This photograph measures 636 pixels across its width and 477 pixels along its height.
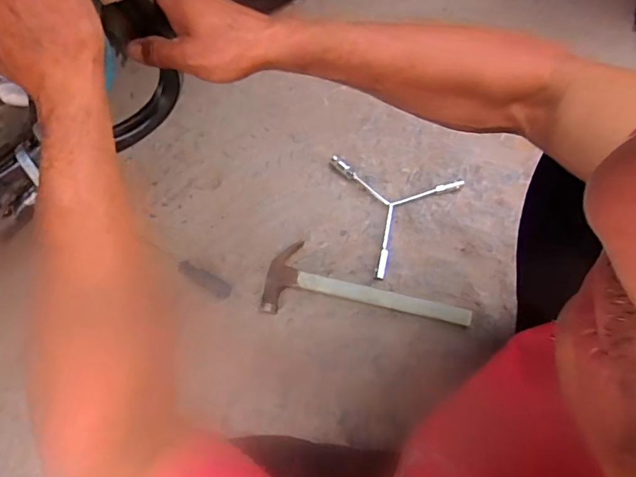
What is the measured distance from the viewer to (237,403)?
692mm

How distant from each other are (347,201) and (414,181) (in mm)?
126

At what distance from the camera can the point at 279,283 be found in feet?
2.41

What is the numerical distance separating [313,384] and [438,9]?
856 millimetres

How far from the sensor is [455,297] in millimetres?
751

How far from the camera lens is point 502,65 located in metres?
0.38

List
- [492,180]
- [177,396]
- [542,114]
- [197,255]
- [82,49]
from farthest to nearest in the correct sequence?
[492,180] → [197,255] → [177,396] → [542,114] → [82,49]

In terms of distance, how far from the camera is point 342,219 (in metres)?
0.80

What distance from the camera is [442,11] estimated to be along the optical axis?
103.9 cm

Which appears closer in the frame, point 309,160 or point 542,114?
point 542,114

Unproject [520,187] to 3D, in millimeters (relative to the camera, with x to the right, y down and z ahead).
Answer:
(359, -91, 817)

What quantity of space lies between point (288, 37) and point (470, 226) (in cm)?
52.3

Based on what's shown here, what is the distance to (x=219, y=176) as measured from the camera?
83.1 centimetres

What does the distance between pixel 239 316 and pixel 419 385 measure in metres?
0.29

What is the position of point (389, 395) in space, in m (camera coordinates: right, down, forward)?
(0.107, 0.235, 0.691)

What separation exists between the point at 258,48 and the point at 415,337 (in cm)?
49.7

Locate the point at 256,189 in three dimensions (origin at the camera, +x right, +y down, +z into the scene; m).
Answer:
(-0.110, -0.089, 0.829)

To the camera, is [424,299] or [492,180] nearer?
[424,299]

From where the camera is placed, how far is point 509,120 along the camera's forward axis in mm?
406

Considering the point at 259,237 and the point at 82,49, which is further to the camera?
the point at 259,237

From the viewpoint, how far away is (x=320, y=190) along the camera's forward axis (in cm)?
82.1

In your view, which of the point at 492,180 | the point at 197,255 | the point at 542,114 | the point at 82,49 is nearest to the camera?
the point at 82,49

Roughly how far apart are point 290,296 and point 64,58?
498 millimetres
